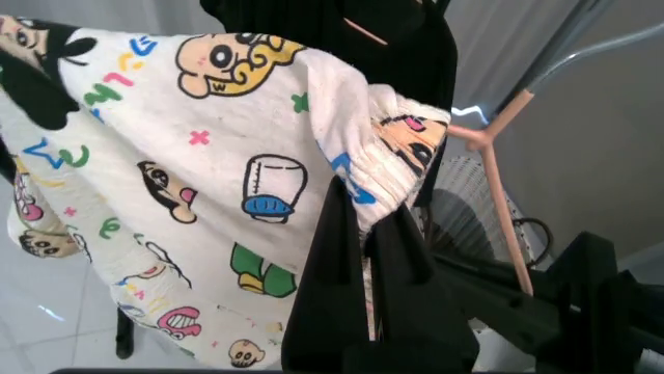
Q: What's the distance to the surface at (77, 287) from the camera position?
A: The camera is 105.3 centimeters from the surface at (77, 287).
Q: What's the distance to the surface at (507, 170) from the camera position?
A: The camera is 163.7 centimeters from the surface at (507, 170).
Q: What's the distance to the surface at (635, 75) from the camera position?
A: The camera is 115.0 centimeters from the surface at (635, 75).
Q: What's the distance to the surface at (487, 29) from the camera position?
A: The camera is 150.3 centimeters from the surface at (487, 29).
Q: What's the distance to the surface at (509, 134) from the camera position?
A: The camera is 160.8 centimeters from the surface at (509, 134).
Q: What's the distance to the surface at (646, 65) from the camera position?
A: The camera is 112.1 centimeters from the surface at (646, 65).
